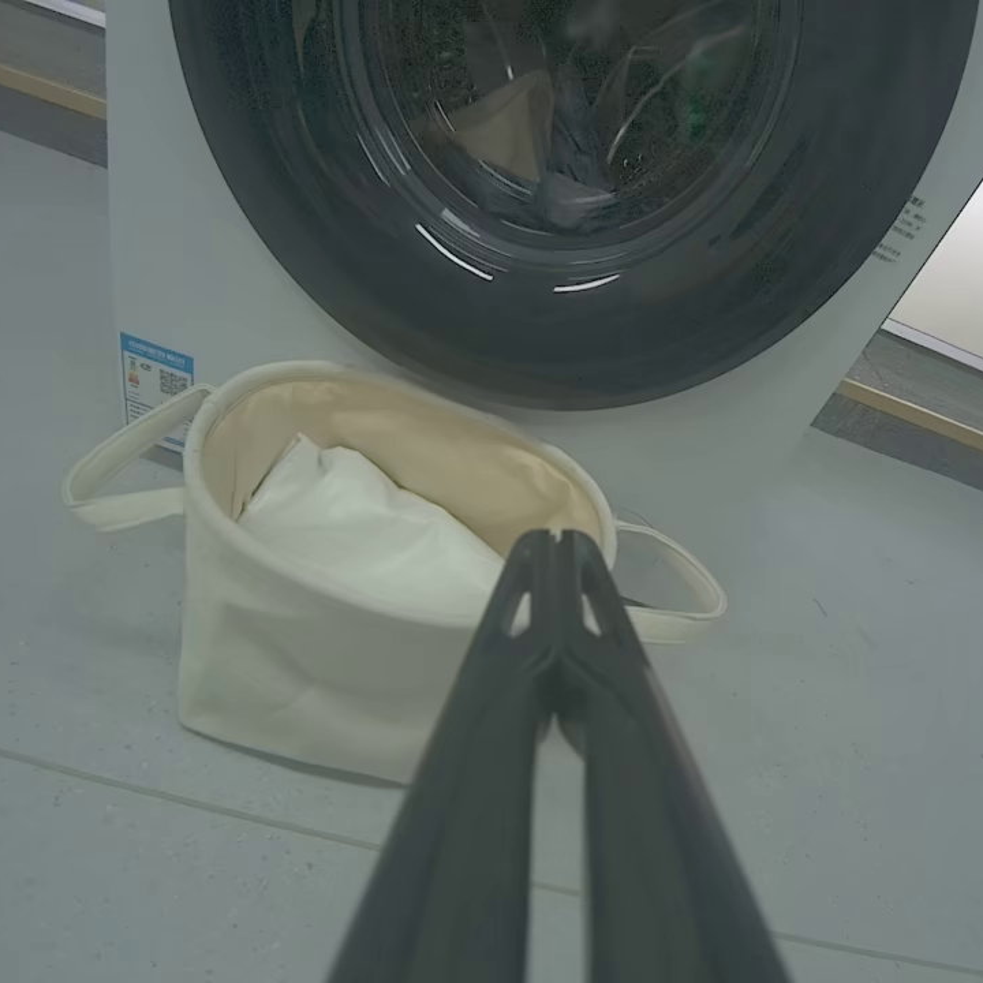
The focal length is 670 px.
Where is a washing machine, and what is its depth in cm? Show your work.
Pixel: (585, 209)
Edge pixels: (114, 279), (911, 279)
Apparent size = 911 - 114 = 797 px
Actual size ≈ 63.6 cm
Depth = focal length · actual size / apparent size = 670 · 63.6 / 797 = 53.5 cm
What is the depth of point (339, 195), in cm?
47.5
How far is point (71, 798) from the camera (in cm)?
43.6
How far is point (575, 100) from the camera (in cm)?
61.9
